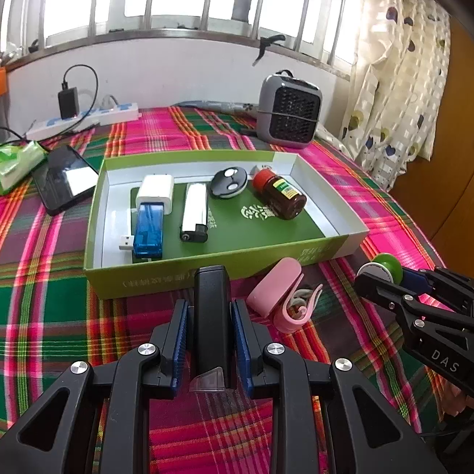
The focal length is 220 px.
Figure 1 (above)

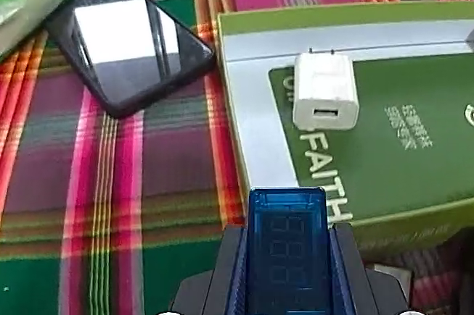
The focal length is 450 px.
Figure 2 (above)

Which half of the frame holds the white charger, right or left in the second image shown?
Right

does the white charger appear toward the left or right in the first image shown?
Left

